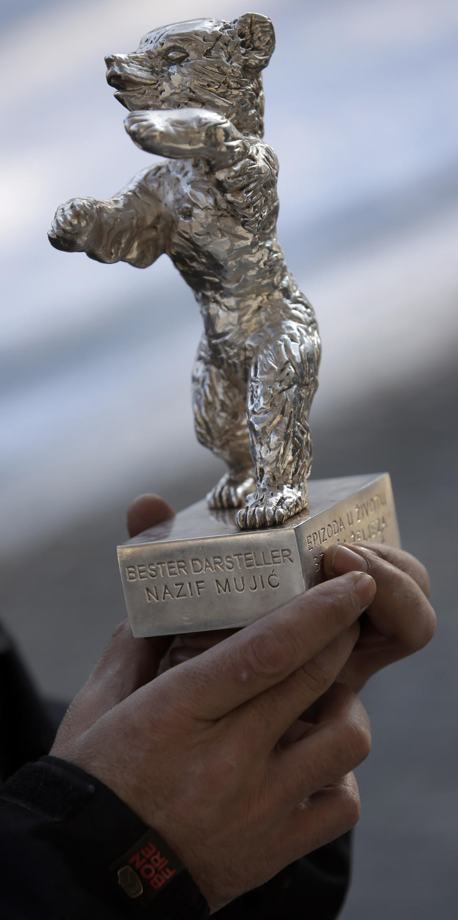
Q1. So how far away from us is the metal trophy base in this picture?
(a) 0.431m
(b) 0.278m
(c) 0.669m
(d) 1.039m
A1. (a) 0.431m

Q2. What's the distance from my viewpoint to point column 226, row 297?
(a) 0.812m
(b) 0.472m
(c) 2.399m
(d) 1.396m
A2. (b) 0.472m

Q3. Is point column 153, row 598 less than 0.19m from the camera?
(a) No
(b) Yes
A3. (a) No

